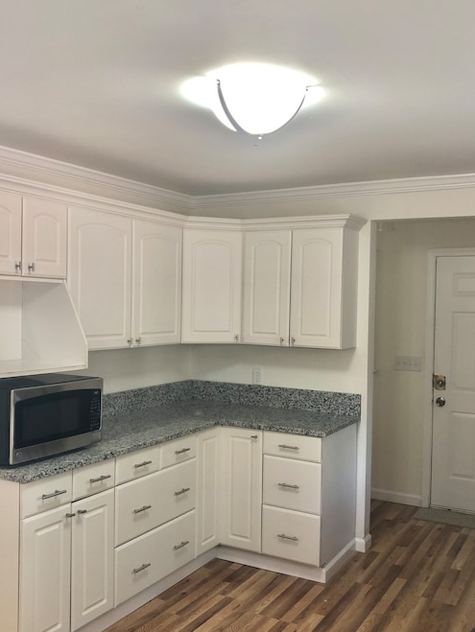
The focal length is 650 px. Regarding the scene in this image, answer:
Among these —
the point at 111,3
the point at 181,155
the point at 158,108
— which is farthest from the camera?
the point at 181,155

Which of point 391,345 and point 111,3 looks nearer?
point 111,3

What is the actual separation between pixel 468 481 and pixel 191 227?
9.82 feet

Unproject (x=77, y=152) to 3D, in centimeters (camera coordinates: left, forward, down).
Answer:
(86, 346, -88)

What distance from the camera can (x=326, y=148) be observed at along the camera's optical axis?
332 cm

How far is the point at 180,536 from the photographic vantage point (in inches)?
148

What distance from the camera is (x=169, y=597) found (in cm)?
360

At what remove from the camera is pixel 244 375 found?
4.80 metres

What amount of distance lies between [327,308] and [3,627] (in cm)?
253

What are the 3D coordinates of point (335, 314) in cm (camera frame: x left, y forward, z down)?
(-62, 412, -1)

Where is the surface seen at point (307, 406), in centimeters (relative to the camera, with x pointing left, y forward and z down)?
(-49, 452, 63)

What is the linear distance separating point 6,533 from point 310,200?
2.90 meters

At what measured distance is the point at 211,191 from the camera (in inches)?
184

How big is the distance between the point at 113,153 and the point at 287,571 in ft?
8.84

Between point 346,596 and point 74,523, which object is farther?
point 346,596

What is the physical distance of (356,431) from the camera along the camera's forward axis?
14.3 feet

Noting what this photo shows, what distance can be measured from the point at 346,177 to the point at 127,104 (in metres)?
1.92

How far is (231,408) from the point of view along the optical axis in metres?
4.61

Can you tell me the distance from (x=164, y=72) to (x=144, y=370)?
8.62ft

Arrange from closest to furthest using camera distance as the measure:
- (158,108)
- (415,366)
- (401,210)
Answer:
(158,108)
(401,210)
(415,366)

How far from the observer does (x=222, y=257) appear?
14.5 ft

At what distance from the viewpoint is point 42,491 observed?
2.77 meters

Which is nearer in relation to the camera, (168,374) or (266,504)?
(266,504)
